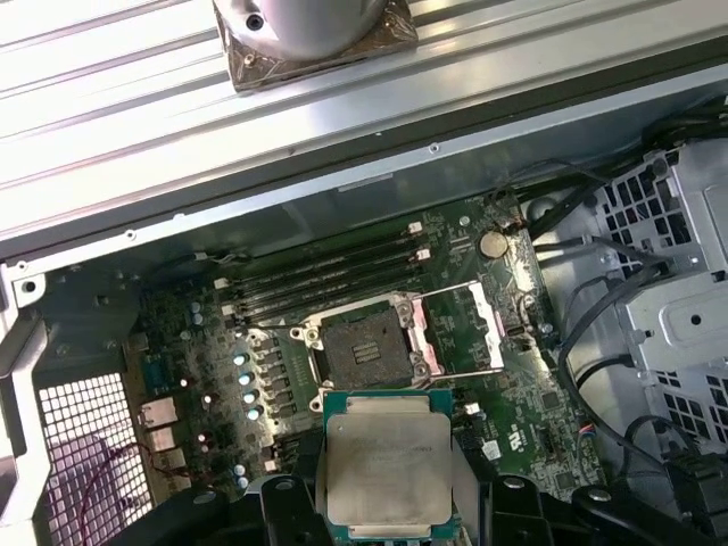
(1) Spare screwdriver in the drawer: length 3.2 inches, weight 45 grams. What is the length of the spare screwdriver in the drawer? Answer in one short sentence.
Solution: The spare screwdriver is 3.2 inches long.
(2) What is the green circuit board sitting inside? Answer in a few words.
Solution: An open metal computer case
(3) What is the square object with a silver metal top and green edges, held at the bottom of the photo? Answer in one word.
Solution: Processor
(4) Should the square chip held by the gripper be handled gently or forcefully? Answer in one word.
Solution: Gently
(5) How far does the spot located at (461, 330) lie from the point of view of this shot? Round it. Don't use digits.
Solution: thirty-four centimetres
